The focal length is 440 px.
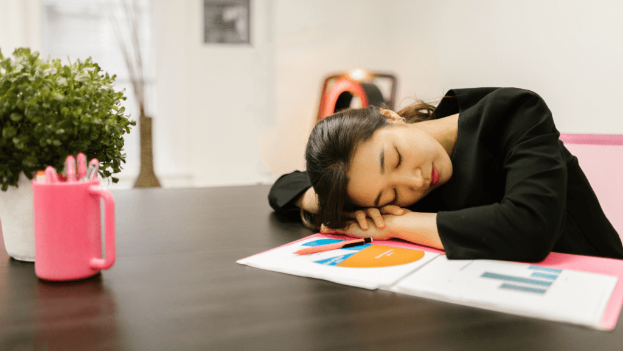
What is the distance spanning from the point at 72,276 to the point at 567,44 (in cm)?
208

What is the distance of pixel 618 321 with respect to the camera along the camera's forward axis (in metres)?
0.44

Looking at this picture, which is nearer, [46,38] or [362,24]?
[46,38]

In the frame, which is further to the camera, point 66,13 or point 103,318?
point 66,13

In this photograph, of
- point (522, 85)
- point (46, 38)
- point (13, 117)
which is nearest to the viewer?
point (13, 117)

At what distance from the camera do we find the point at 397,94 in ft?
9.85

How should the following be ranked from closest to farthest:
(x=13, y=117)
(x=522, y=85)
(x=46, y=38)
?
(x=13, y=117) < (x=522, y=85) < (x=46, y=38)

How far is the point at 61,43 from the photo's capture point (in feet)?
8.75

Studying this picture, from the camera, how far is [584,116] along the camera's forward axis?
1.86m

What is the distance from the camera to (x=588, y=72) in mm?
1826

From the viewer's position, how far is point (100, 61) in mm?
2754

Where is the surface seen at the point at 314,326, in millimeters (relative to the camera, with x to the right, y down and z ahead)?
(3, 146, 422)

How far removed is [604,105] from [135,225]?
5.97 ft

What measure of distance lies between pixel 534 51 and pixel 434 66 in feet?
2.41

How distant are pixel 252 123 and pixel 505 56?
5.22ft

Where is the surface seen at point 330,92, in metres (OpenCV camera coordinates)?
(0.11, -0.50, 2.63)

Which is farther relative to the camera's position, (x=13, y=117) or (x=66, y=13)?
(x=66, y=13)

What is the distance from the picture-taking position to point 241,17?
9.43ft

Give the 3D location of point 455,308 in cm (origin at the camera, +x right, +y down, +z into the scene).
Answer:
(15, 14, 47)

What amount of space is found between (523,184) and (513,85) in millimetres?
1673

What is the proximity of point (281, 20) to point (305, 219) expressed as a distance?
7.47 feet

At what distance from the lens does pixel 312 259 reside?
2.13 ft

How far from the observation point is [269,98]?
9.71ft
